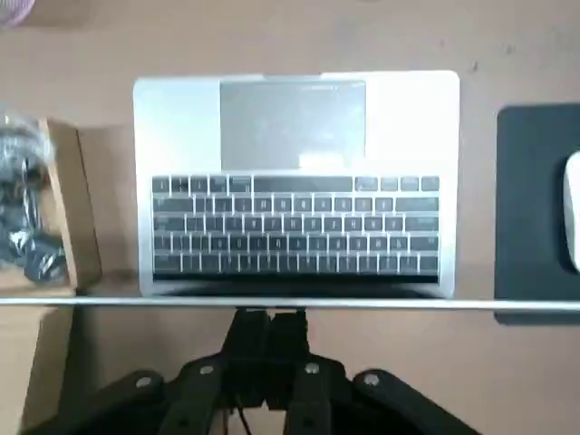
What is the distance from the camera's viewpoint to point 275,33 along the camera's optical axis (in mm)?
329

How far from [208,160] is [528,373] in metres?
0.371

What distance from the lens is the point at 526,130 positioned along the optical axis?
32.1 cm

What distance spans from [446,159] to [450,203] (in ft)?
0.136

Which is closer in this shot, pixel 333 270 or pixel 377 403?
pixel 377 403

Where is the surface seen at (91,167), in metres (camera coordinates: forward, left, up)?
(0.348, 0.202, 0.054)

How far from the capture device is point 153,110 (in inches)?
13.18

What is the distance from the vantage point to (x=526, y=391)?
0.337 metres

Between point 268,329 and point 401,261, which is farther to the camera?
point 401,261

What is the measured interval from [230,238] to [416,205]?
0.179 metres

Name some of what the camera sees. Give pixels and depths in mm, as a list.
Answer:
- keyboard (295,227): 335 mm

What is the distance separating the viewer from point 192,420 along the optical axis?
78 mm

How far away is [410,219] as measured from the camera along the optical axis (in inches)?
12.92

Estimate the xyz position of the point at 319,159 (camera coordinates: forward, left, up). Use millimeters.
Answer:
(329, -25, 58)

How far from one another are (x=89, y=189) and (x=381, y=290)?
305mm

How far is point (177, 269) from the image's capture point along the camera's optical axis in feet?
1.131

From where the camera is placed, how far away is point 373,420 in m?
0.091
